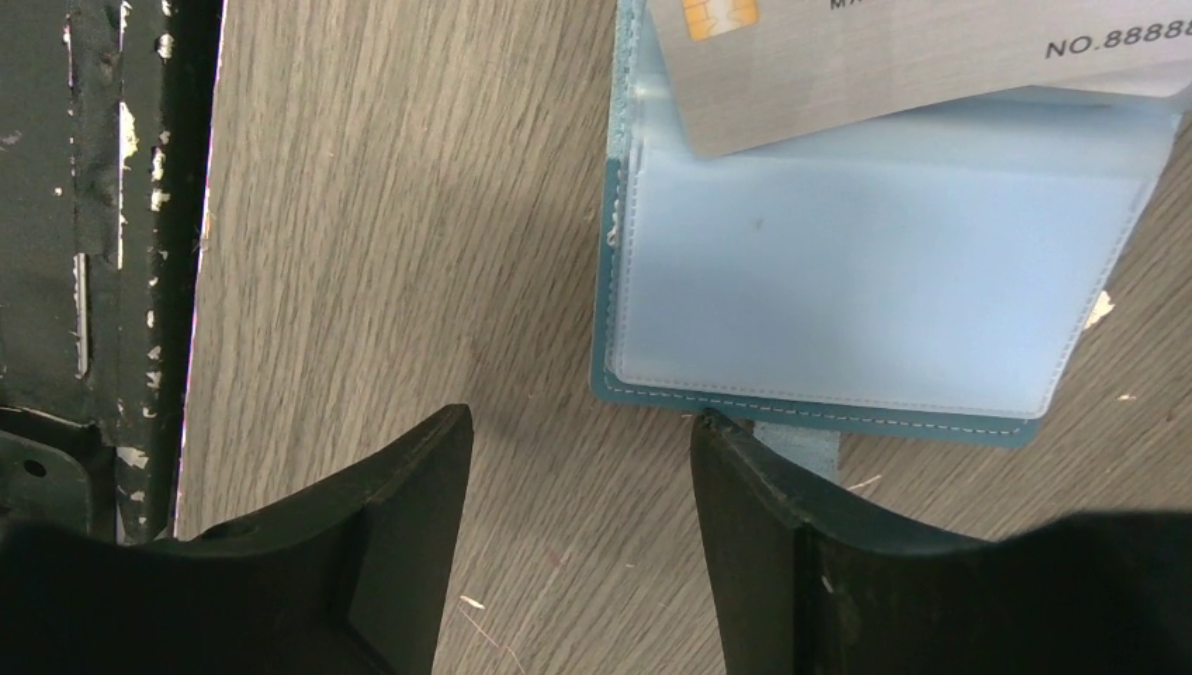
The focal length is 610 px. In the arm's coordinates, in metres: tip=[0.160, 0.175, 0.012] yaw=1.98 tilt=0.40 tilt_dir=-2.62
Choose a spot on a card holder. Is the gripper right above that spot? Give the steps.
Card holder: at (855, 270)
Where the gripper would land: (577, 406)
Error right in the image: about 0.057 m
Error up in the image: about 0.043 m
Image right, in the arm's axes = (cos(yaw), sin(yaw)) = (cos(1.98), sin(1.98)) = (-0.398, 0.917)
Image up, in the arm's axes = (-sin(yaw), cos(yaw)) = (-0.917, -0.398)
Move = error right * image right + error up * image up = 0.057 * (-0.398, 0.917) + 0.043 * (-0.917, -0.398) = (-0.062, 0.035) m
Target = tip + move = (0.160, 0.175) + (-0.062, 0.035) = (0.098, 0.210) m
Length of the move = sqrt((-0.062)^2 + 0.035^2) = 0.071 m
Lined up (within 0.02 m)? 0.071 >= 0.02, so no
